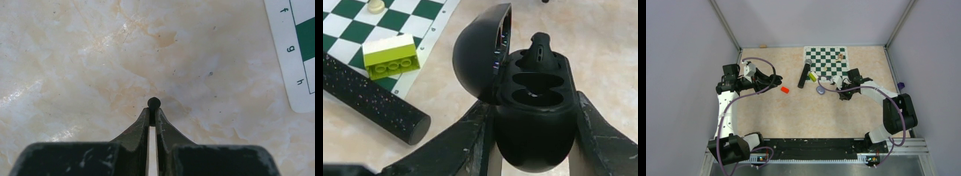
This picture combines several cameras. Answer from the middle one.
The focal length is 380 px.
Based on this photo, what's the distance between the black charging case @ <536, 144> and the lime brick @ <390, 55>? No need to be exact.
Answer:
Roughly 42 cm.
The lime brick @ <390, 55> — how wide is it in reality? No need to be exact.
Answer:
Roughly 6 cm.
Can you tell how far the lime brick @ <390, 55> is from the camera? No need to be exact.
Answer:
Roughly 48 cm.
